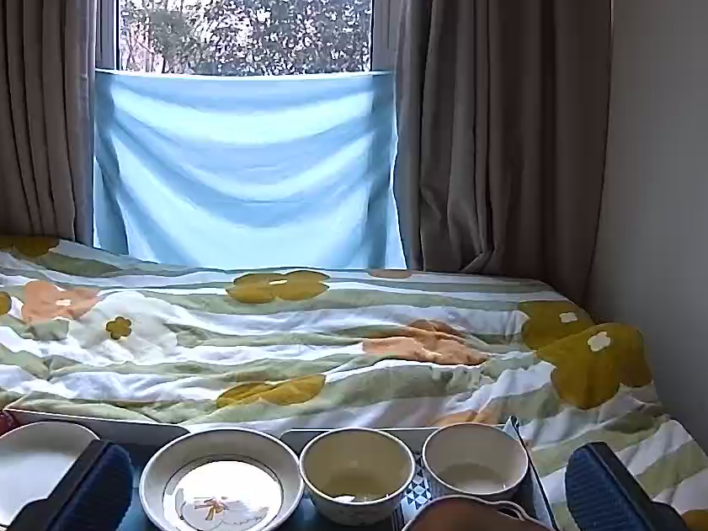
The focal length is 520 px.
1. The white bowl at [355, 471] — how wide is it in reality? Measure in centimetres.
The breadth of the white bowl at [355, 471] is about 11.1 centimetres.
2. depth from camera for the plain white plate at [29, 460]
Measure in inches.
From the viewpoint of this photo, the plain white plate at [29, 460] is 21.0 inches away.
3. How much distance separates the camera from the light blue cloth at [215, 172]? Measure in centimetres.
The z-distance from the camera to the light blue cloth at [215, 172] is 165.2 centimetres.
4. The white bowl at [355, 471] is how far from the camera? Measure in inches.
The distance between the lens and the white bowl at [355, 471] is 21.3 inches.
